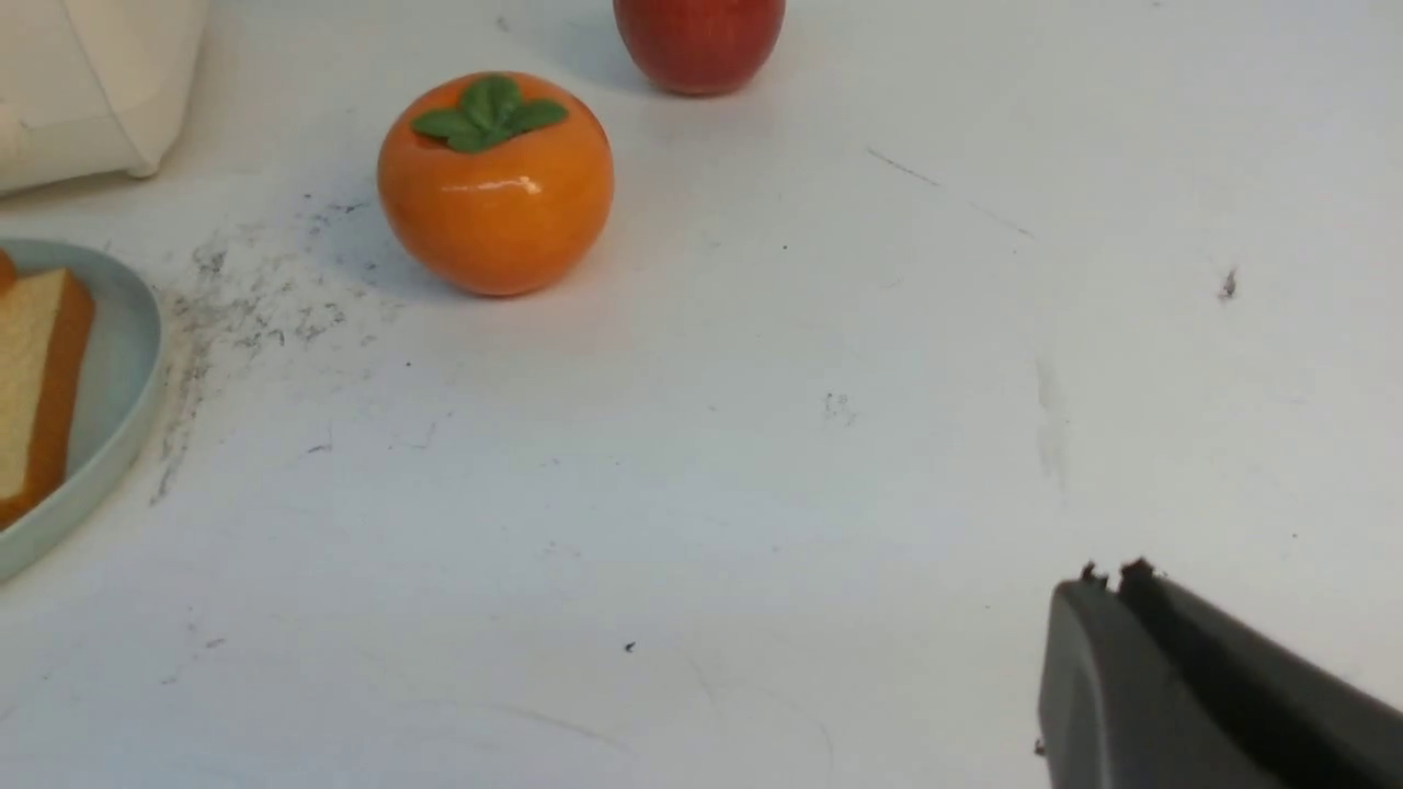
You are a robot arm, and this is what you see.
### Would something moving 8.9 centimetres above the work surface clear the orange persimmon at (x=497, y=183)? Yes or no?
yes

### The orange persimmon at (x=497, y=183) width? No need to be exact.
About 8 centimetres.

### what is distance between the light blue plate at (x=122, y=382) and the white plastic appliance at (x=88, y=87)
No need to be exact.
It's about 13 centimetres.

